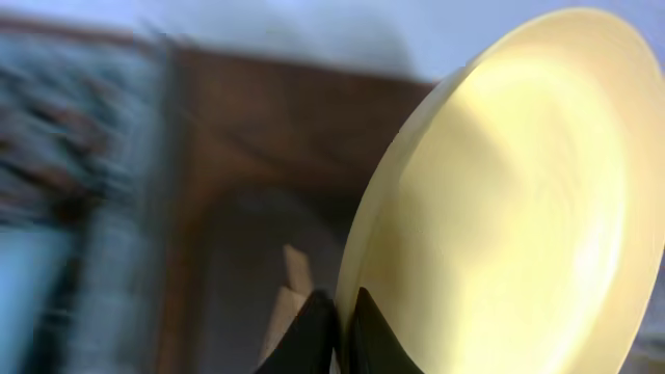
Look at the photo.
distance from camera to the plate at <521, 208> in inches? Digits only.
5.1
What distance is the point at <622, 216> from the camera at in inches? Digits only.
5.9
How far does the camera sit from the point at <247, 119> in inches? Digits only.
13.4
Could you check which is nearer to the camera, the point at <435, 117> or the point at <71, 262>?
point at <435, 117>
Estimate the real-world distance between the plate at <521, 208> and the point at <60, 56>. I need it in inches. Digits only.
15.2
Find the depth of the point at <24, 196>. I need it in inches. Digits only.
10.2
